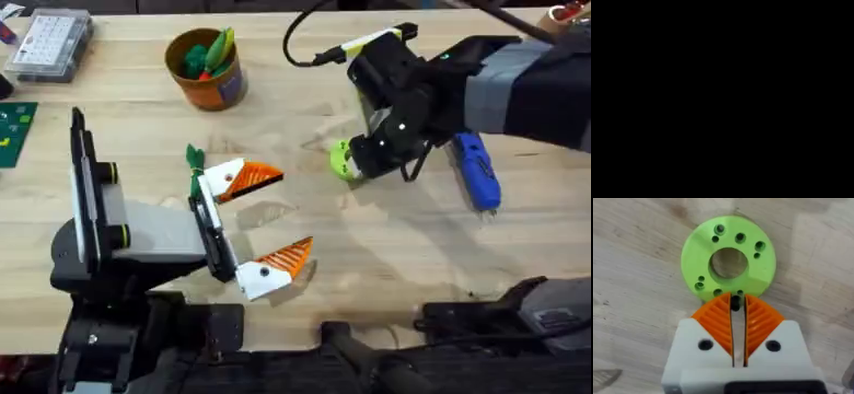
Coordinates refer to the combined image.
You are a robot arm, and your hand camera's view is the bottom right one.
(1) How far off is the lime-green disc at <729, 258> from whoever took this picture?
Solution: Roughly 19.9 cm.
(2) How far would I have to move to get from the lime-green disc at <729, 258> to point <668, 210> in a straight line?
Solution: About 7.0 cm apart.
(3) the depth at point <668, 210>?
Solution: Close to 18.1 cm.
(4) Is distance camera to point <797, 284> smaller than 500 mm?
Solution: Yes.
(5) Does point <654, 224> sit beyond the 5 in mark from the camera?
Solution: Yes.
